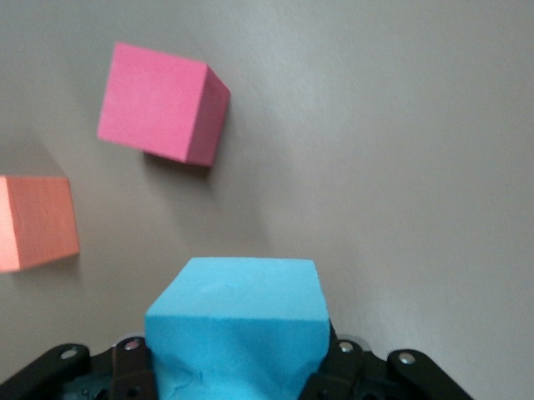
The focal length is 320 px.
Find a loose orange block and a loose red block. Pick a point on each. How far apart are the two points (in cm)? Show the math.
Loose orange block: pixel (35, 220), depth ≈ 22.8 cm
Loose red block: pixel (160, 102), depth ≈ 19.5 cm
Gap in the image plane ≈ 12.4 cm
Depth gap = 22.8 - 19.5 = 3.3 cm
Straight-line distance = √(gap in the image plane² + depth gap²) = √(12.4² + 3.3²) = 12.8 cm
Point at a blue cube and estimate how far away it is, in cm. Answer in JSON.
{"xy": [238, 329], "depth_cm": 10.5}
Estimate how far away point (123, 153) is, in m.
0.261
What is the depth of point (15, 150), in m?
0.269
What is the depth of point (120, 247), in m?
0.266
